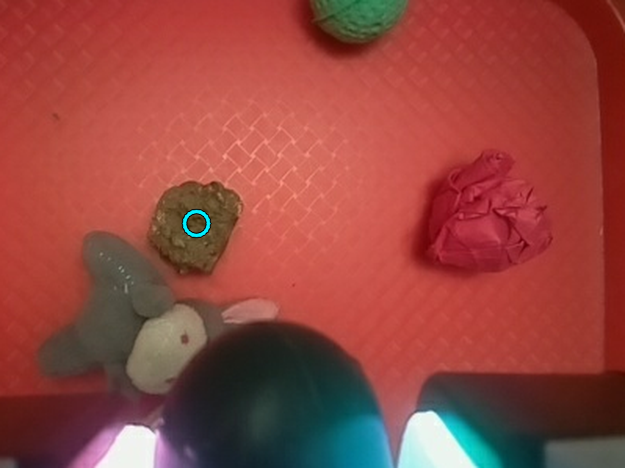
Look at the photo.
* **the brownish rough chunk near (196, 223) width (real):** 3 centimetres
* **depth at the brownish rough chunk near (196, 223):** 19 centimetres
